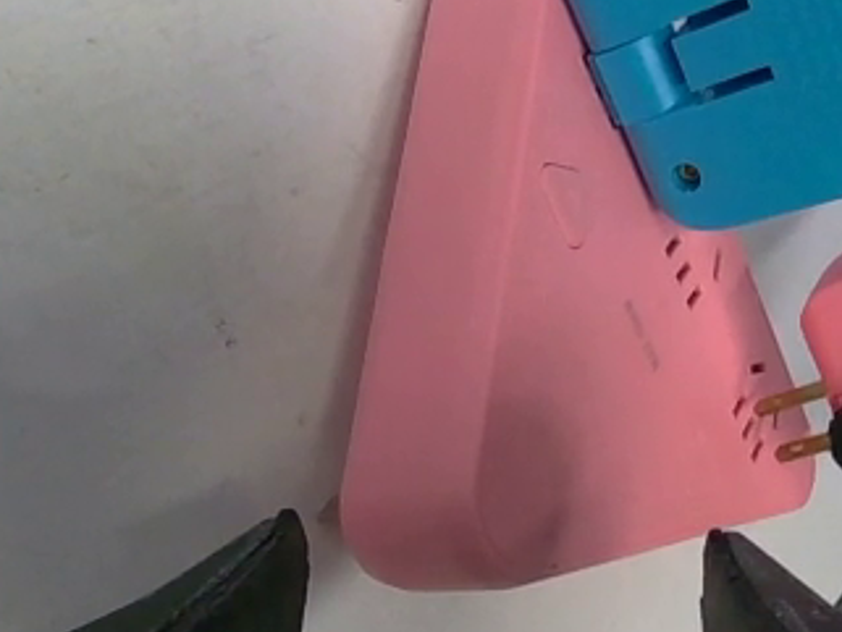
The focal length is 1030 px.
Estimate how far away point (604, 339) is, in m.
0.189
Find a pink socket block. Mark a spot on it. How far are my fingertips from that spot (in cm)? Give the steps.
Where the fingertips would meet: at (503, 548), depth ≈ 14.9 cm
Pink socket block: at (567, 365), depth ≈ 18.0 cm
Ahead = object depth − fingertip depth = 18.0 − 14.9 = 3.1 cm
Right of the fingertips ≈ 1.0 cm
Down from the fingertips ≈ -2.8 cm
Total distance = √(ahead² + right² + down²) = √(3.1² + 1.0² + (-2.8)²) = 4.3 cm
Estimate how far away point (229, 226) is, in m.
0.181
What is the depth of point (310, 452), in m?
0.195
